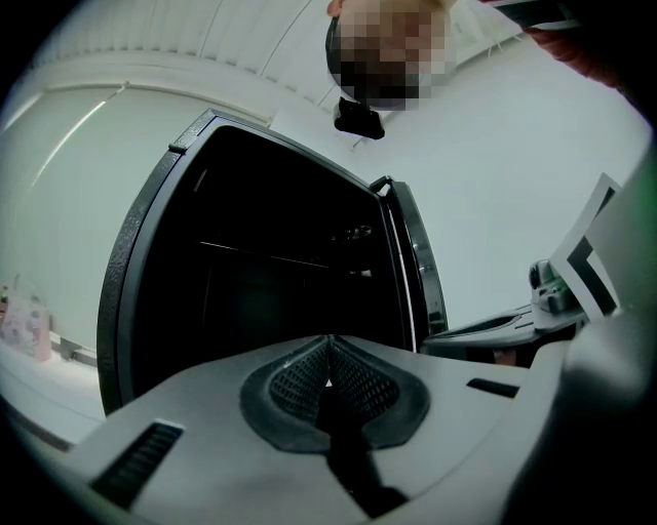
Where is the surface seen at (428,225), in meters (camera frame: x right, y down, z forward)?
(0.809, -0.290, 1.122)

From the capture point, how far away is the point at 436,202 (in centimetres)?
109.4

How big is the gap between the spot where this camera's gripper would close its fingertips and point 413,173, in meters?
1.69

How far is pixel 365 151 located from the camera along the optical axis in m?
1.84

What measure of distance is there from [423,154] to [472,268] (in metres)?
1.18

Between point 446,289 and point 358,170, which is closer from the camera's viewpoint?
point 446,289

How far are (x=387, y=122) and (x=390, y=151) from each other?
0.64 metres

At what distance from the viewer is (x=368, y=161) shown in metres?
1.78

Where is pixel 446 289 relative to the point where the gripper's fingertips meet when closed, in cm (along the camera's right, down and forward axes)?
(82.0, 15.4, 82.9)

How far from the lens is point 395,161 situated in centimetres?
147.1

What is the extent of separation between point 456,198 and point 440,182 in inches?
8.65

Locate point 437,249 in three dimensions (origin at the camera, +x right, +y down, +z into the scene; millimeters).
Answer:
(825, -83, 1038)

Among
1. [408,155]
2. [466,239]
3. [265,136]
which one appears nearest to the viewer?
[265,136]

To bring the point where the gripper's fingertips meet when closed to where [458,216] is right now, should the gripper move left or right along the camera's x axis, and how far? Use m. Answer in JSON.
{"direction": "right", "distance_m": 0.966}

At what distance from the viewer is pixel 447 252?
3.219 ft

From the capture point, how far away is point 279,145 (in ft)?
0.72

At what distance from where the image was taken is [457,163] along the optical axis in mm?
967

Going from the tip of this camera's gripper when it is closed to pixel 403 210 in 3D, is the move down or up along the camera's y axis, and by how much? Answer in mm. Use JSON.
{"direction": "up", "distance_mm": 161}

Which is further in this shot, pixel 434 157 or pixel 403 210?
pixel 434 157

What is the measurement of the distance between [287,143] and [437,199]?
4.367 feet

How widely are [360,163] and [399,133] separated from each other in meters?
0.65

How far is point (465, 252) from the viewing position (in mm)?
882

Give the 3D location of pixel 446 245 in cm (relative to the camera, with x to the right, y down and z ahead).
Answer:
(87.2, -11.2, 99.5)

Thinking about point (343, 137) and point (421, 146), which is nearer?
point (421, 146)

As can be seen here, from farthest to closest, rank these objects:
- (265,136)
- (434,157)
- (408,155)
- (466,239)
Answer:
(408,155), (434,157), (466,239), (265,136)

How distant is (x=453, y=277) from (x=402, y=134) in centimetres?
170.3

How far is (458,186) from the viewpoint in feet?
3.15
